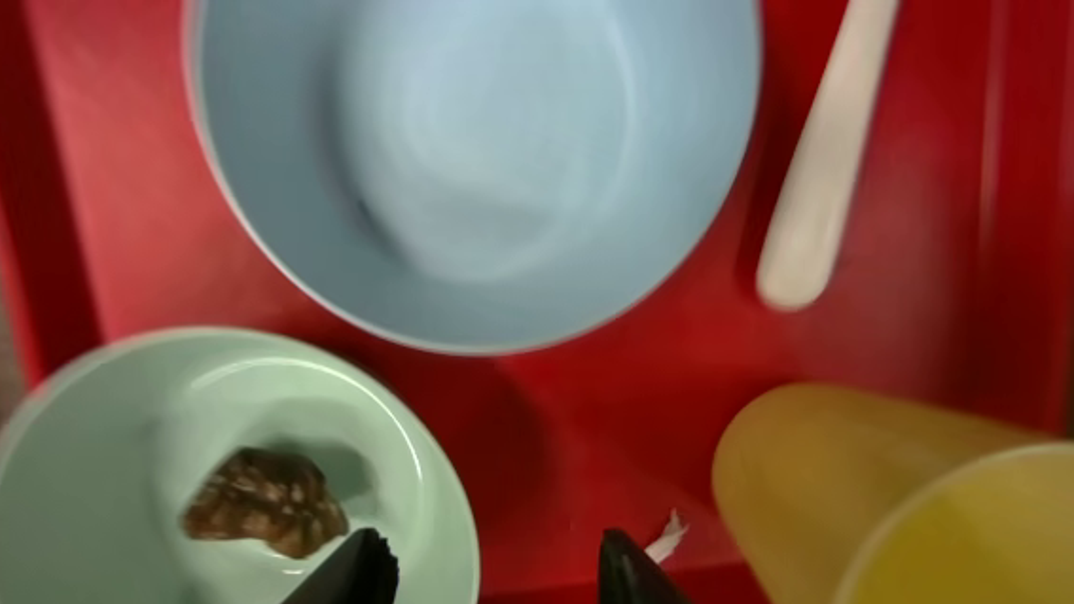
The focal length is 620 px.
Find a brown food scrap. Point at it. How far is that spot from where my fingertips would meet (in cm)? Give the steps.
Where the fingertips would meet: at (489, 560), depth ≈ 9.5 cm
Brown food scrap: at (264, 500), depth ≈ 16.5 cm
Forward = object depth - fingertip depth = 16.5 - 9.5 = 7.0 cm
Right of the fingertips ≈ -6.1 cm
Down from the fingertips ≈ 0.9 cm
Distance = √(forward² + right² + down²) = √(7.0² + (-6.1)² + 0.9²) = 9.3 cm
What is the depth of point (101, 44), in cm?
16.7
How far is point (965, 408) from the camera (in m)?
0.200
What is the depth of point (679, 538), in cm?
20.3
